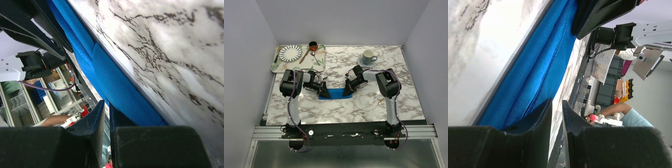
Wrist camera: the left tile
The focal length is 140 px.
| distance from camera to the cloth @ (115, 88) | 9 centimeters |
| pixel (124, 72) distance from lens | 9 centimeters |
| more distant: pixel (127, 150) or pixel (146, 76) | pixel (146, 76) |
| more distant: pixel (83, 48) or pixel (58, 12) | pixel (58, 12) |
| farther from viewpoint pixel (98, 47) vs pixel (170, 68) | pixel (98, 47) |
